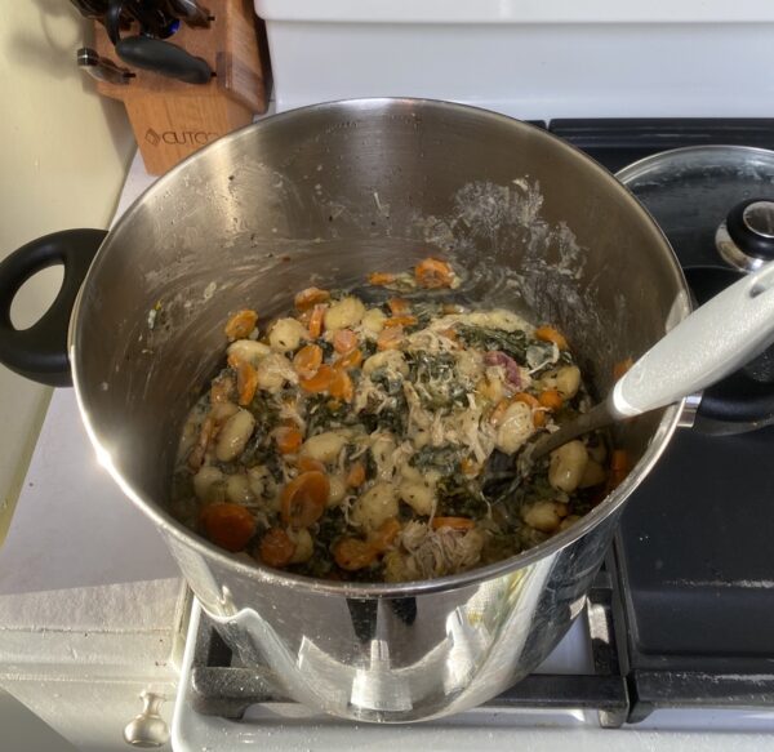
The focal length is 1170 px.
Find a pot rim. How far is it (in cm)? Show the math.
Location: (383, 587)
Endpoints: (84, 422), (688, 308)
Apparent span = sqrt((688 - 84)^2 + (422 - 308)^2) = 615 px
True span: about 22.7 cm
Depth = focal length * true span / apparent span = 1170 * 22.7 / 615 = 43.2 cm
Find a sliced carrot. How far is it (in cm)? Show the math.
Location: (305, 499)
Endpoints: (290, 524), (320, 472)
Apparent span = sqrt((320 - 290)^2 + (524 - 472)^2) = 60 px
True span: about 3.0 cm
Depth = focal length * true span / apparent span = 1170 * 3.0 / 60 = 58.5 cm
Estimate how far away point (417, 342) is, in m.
0.66
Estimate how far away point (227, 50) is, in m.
0.67
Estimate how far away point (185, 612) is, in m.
0.57
